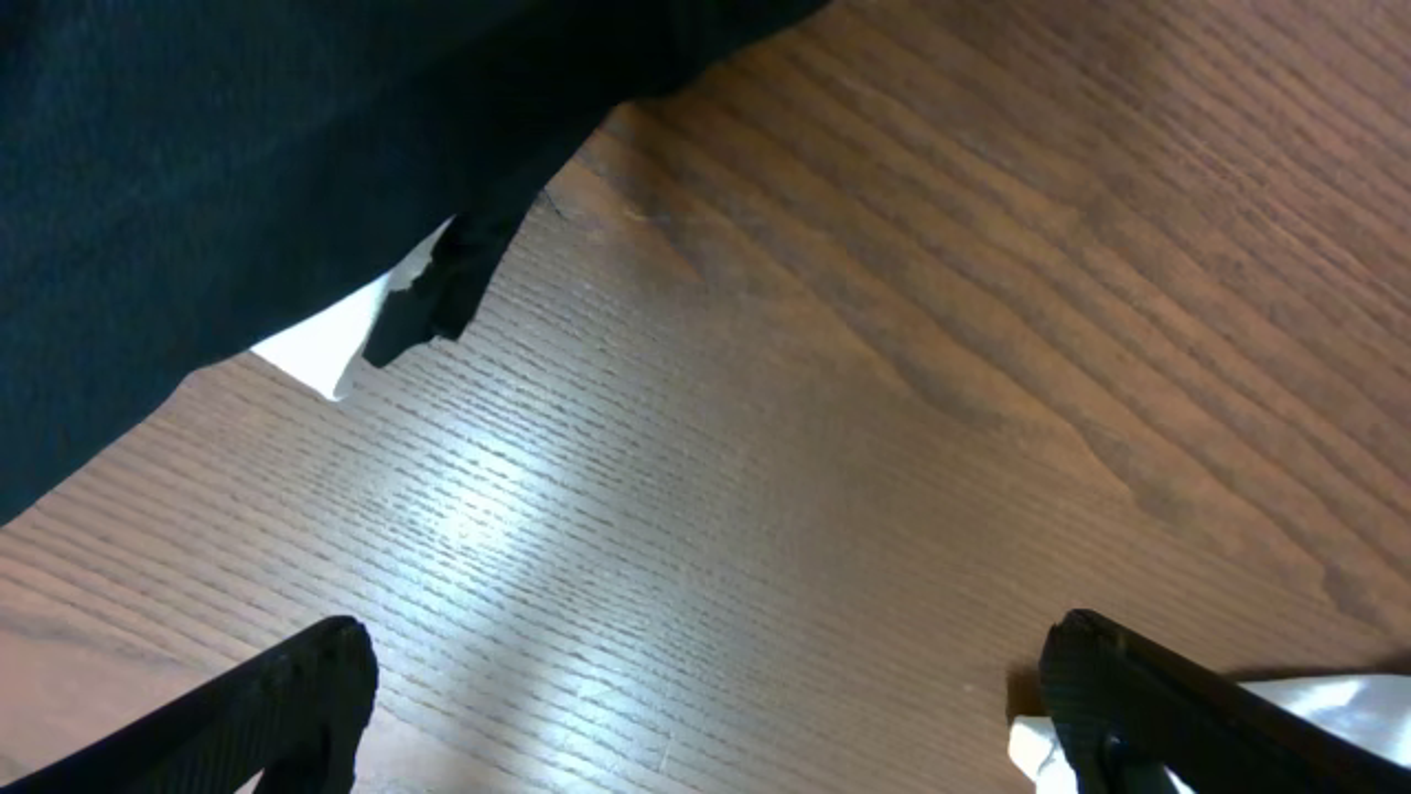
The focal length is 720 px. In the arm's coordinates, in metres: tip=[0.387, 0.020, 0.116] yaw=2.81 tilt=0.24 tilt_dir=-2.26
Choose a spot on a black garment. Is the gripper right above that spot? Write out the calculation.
Black garment: at (252, 140)
Going straight down, the gripper lands at: (672, 414)
Gap right in the image ≈ -0.063 m
Gap up in the image ≈ 0.067 m
Image right, in the arm's axes = (cos(yaw), sin(yaw)) = (cos(2.81), sin(2.81)) = (-0.946, 0.326)
Image up, in the arm's axes = (-sin(yaw), cos(yaw)) = (-0.326, -0.946)
Move = gap right * image right + gap up * image up = -0.063 * (-0.946, 0.326) + 0.067 * (-0.326, -0.946) = (0.038, -0.084) m
Target = tip + move = (0.387, 0.020) + (0.038, -0.084) = (0.425, -0.064) m
Distance to move = sqrt(0.038^2 + (-0.084)^2) = 0.092 m
Lined up (within 0.02 m)? 0.092 >= 0.02, so no
